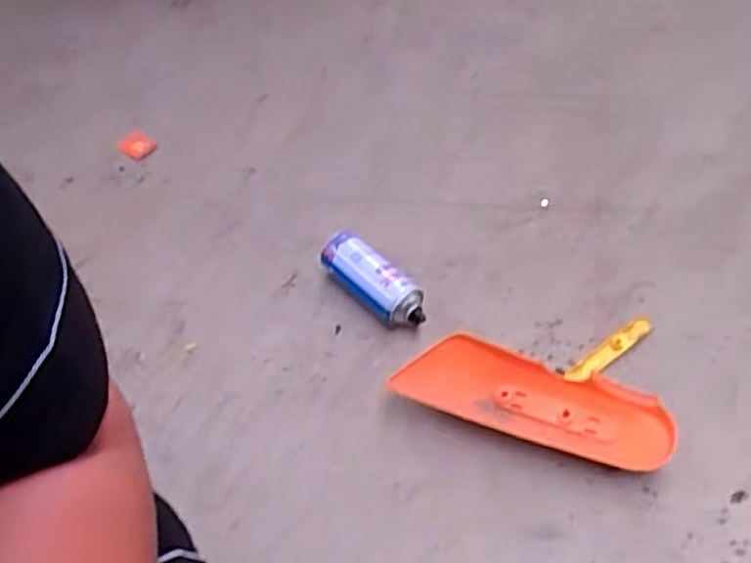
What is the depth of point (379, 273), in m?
0.971
